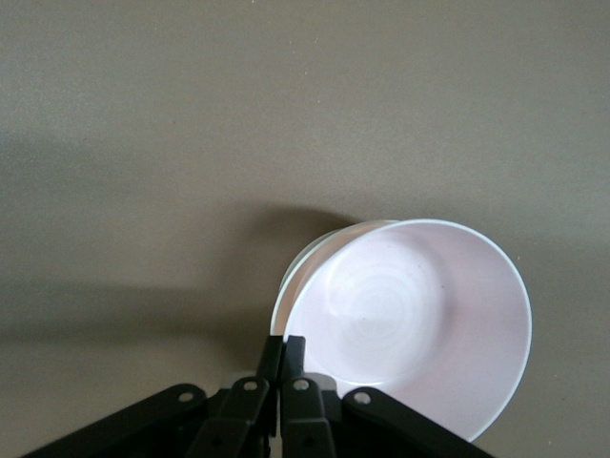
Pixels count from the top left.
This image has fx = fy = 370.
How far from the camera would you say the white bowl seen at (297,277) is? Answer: About 18.1 cm.
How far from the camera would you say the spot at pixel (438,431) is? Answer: About 9.6 cm.
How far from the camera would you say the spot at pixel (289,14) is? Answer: About 20.4 cm.
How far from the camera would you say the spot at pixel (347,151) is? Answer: About 22.4 cm.
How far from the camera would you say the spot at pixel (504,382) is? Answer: About 17.4 cm.
